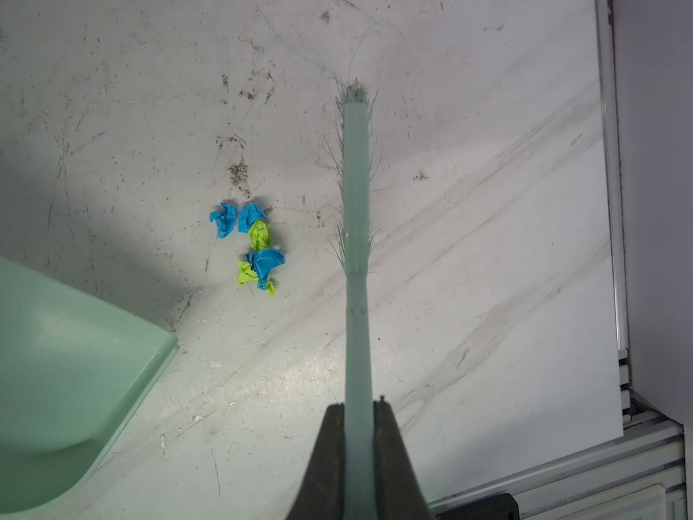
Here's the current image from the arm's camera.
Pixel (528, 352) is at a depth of 11.5 in.
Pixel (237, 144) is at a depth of 9.4 in.
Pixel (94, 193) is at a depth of 9.1 in.
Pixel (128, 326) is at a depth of 8.3 in.
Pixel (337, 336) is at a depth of 10.5 in.
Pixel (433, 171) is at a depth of 10.3 in.
